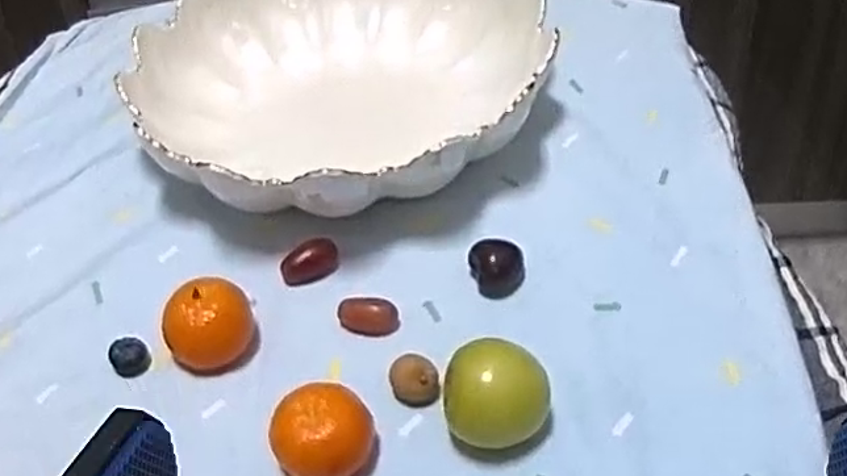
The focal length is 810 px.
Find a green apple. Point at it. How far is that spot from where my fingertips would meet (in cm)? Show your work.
Where the fingertips would meet: pixel (508, 404), depth ≈ 12.9 cm
Green apple: pixel (492, 380), depth ≈ 33.5 cm
Forward = object depth - fingertip depth = 33.5 - 12.9 = 20.6 cm
Right of the fingertips ≈ -0.5 cm
Down from the fingertips ≈ 4.8 cm
Straight-line distance = sqrt(forward^2 + right^2 + down^2) = sqrt(20.6^2 + (-0.5)^2 + 4.8^2) = 21.2 cm
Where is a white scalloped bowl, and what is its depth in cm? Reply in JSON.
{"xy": [346, 78], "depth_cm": 58.3}
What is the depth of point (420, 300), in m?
0.423
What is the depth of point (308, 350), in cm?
39.9
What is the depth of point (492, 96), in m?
0.543
